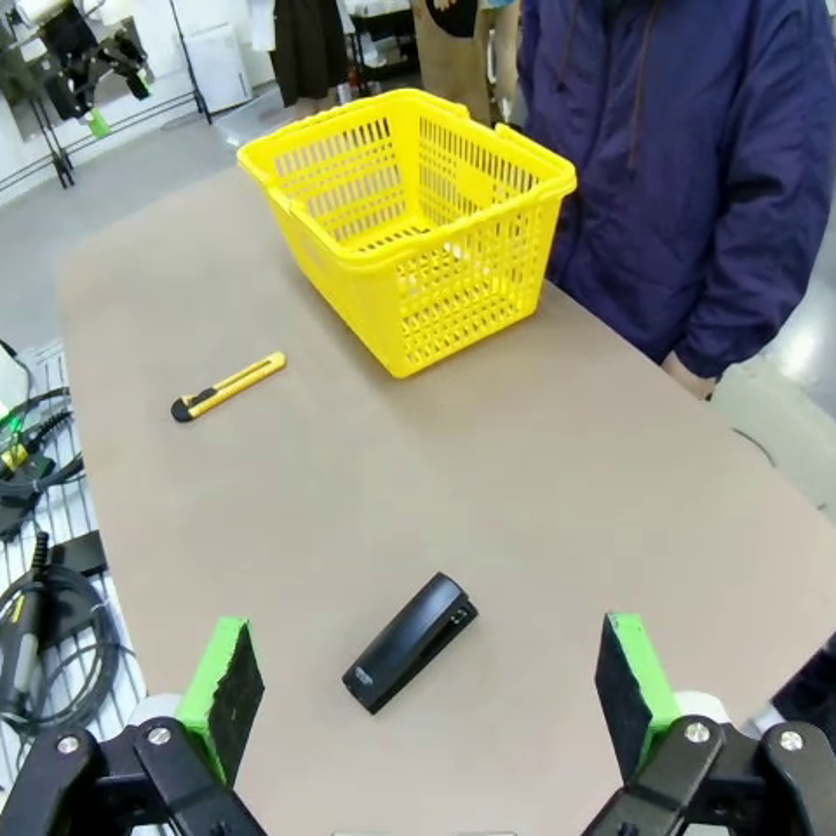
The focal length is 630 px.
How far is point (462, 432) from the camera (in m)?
0.620
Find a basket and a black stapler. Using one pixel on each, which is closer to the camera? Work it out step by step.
Basket: pixel (417, 213), depth: about 86.0 cm
Black stapler: pixel (441, 610), depth: about 45.4 cm
Depths: 45.4 < 86.0
Answer: black stapler
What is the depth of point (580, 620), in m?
0.483
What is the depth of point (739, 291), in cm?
65.9
